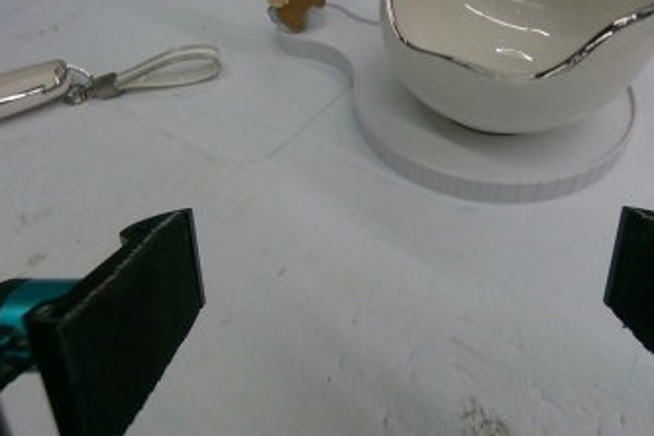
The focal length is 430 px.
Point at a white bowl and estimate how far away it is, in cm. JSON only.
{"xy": [517, 46], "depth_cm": 25.1}
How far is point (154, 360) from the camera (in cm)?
7.4
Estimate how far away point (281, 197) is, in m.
0.23
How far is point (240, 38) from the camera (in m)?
0.34
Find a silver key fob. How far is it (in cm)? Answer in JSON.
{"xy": [14, 91], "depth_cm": 28.3}
